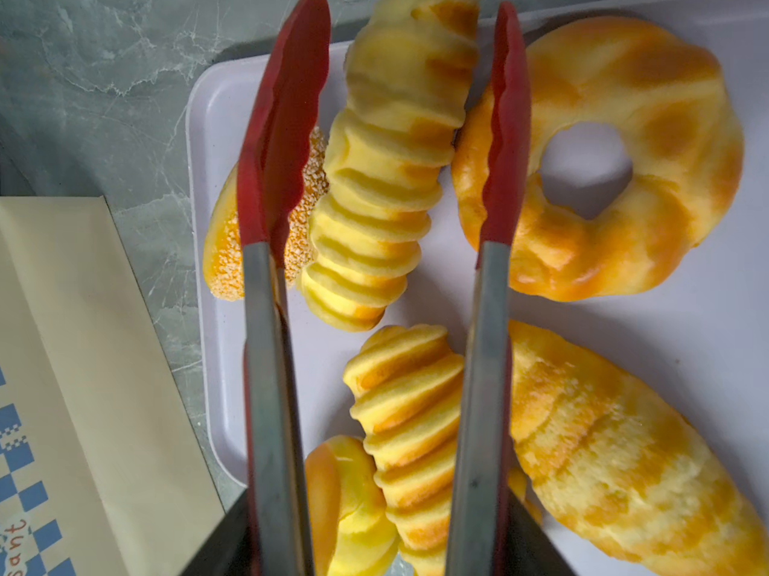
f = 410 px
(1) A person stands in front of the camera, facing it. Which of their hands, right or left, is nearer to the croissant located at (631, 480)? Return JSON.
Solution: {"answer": "left"}
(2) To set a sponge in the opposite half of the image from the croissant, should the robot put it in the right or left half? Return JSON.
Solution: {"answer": "left"}
